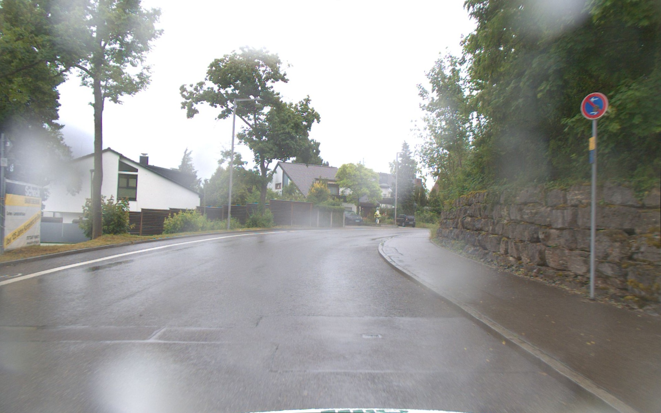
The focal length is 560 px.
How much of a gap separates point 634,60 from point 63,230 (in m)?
38.1

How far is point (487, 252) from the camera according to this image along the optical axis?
53.2 ft

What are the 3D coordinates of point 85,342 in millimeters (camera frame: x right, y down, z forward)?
(-2820, 1497, 6248)

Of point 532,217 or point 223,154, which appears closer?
point 532,217

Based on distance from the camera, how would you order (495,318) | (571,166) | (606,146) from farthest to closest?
(571,166) > (606,146) > (495,318)

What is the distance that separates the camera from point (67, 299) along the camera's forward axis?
8.91 meters

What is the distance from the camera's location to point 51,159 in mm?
28493

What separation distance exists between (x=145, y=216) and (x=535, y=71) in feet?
118

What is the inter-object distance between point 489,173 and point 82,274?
13688 millimetres

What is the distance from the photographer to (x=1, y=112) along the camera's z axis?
1647 cm

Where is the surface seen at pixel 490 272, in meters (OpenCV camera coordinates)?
(3.49, 1.49, 12.53)

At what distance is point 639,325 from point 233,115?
120 ft

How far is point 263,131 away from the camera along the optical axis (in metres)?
40.6

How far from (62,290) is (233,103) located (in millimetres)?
31346

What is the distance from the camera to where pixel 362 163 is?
222 ft

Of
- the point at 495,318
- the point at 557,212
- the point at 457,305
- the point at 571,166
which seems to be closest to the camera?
the point at 495,318

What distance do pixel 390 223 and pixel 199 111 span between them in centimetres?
2845

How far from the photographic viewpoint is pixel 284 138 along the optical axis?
3938cm

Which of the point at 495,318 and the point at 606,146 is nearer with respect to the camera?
the point at 495,318

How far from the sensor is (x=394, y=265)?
14.9 meters

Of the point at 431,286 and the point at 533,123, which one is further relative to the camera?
the point at 533,123

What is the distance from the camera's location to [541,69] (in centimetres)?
1119

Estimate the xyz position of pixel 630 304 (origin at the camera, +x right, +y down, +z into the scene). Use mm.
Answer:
(4420, 1448, 8325)
